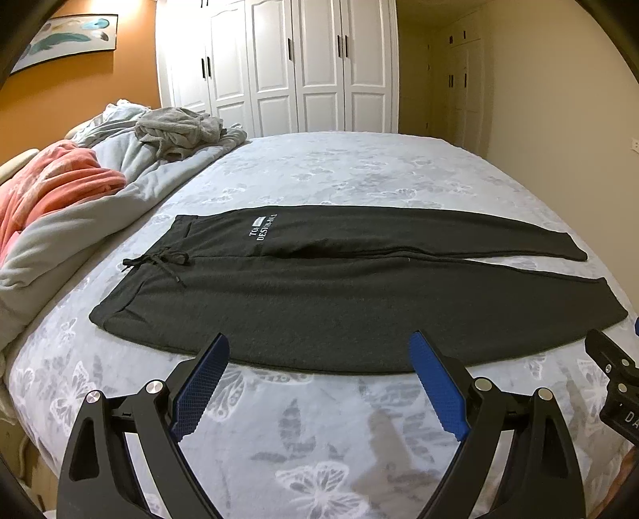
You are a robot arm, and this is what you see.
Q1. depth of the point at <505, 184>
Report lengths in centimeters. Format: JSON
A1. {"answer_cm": 64.6}

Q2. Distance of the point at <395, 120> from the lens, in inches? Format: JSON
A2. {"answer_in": 72.7}

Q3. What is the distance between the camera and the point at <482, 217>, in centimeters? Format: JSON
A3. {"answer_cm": 43.0}

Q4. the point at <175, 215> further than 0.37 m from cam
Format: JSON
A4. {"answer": true}

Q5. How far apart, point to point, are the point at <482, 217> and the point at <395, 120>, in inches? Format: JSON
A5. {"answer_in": 74.4}

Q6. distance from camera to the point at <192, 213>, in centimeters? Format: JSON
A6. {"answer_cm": 52.0}

